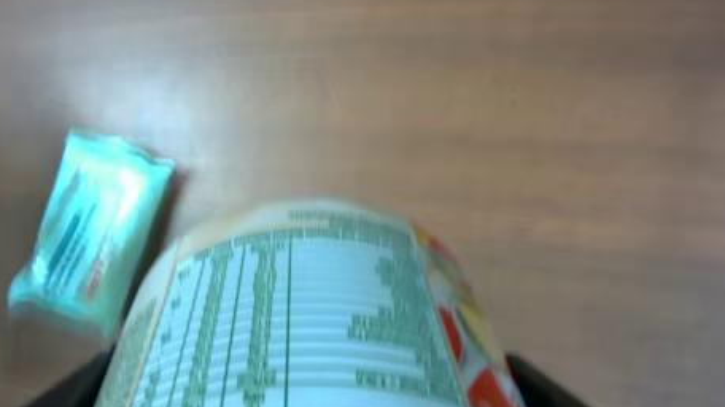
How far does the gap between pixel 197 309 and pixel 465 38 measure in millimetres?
288

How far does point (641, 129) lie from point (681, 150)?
0.073ft

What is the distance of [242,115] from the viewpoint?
1.120ft

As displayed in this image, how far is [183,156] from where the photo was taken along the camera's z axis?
34.7 cm

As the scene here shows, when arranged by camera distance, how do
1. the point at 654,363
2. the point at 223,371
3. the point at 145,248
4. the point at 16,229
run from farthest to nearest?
1. the point at 16,229
2. the point at 145,248
3. the point at 654,363
4. the point at 223,371

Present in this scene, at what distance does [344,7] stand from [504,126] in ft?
0.42

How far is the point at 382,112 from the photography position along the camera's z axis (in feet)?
1.07

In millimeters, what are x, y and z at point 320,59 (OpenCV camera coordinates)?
(-28, -95, 335)

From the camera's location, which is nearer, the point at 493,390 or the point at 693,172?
the point at 493,390

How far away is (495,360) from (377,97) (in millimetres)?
263

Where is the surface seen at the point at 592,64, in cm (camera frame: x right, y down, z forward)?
(13.1, -8.0, 30.7)

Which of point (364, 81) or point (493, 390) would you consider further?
point (364, 81)

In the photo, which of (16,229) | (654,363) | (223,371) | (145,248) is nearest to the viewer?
(223,371)

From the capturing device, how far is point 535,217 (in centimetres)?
30.5

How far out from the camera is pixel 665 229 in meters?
0.29

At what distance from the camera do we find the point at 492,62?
1.037ft

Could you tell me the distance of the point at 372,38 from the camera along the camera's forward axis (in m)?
0.33

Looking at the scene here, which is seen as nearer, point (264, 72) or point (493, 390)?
point (493, 390)

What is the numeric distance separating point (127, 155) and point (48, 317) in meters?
0.14

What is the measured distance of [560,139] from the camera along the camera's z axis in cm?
30.6

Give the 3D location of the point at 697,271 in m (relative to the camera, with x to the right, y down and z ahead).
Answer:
(0.175, 0.035, 0.290)

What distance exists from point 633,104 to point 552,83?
44 millimetres

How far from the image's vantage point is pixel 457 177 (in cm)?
31.4
